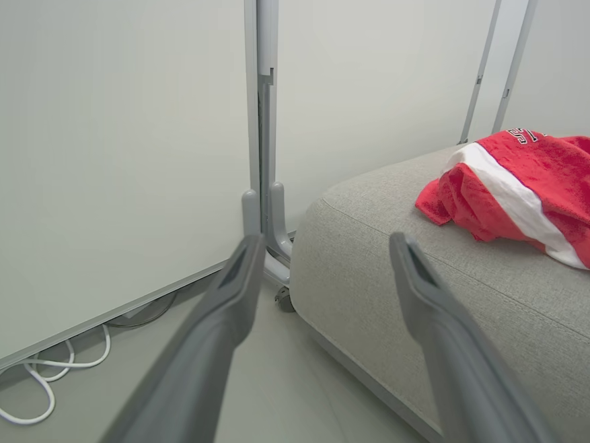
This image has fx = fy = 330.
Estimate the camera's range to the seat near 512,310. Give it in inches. Around 12 in
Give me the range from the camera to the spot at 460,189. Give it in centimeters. Around 35 cm
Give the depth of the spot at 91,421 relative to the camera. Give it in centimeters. Around 55 cm
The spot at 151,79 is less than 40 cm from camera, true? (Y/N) N
